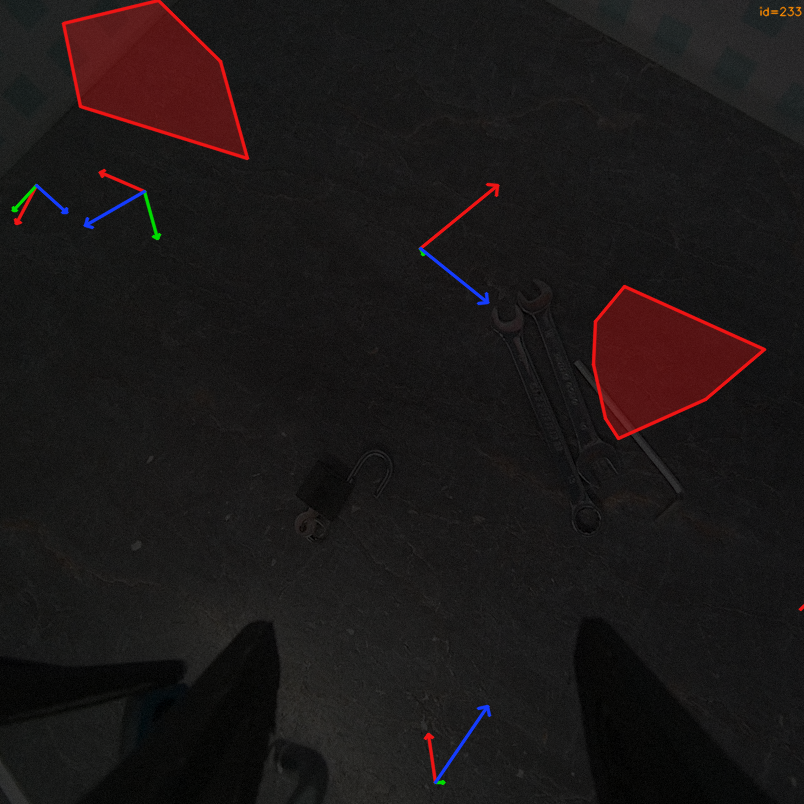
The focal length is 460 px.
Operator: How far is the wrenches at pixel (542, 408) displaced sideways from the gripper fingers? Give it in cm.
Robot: 8.5 cm right
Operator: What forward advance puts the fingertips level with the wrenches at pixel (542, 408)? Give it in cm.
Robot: 22.5 cm
